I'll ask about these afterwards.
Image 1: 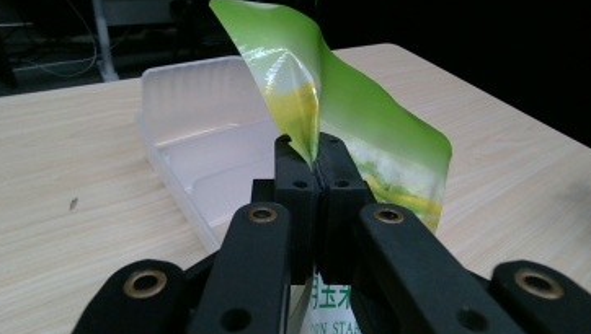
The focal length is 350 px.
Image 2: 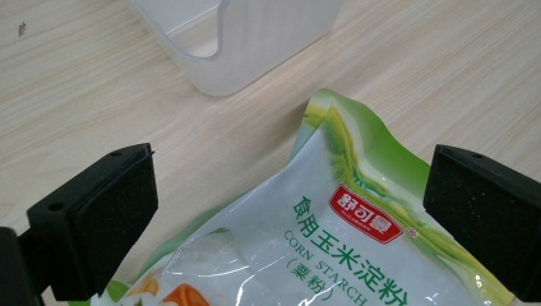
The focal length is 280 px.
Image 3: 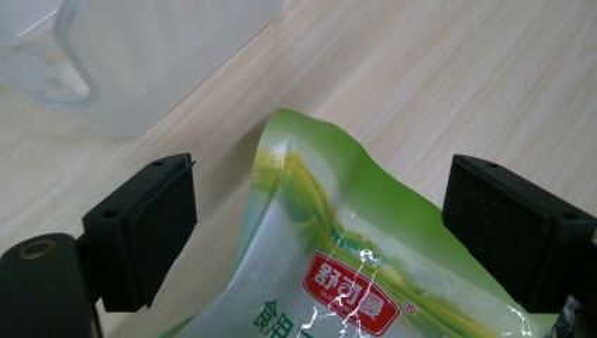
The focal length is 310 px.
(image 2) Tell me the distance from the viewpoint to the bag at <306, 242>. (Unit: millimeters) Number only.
137
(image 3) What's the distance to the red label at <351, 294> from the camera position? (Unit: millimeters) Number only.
124
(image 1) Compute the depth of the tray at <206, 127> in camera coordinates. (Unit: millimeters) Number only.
416
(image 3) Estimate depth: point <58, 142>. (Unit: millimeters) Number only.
146
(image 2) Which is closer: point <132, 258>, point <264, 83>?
point <132, 258>
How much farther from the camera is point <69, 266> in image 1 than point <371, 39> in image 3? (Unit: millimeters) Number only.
81
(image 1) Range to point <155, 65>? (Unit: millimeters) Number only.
1783
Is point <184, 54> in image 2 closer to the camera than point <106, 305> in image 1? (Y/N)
N
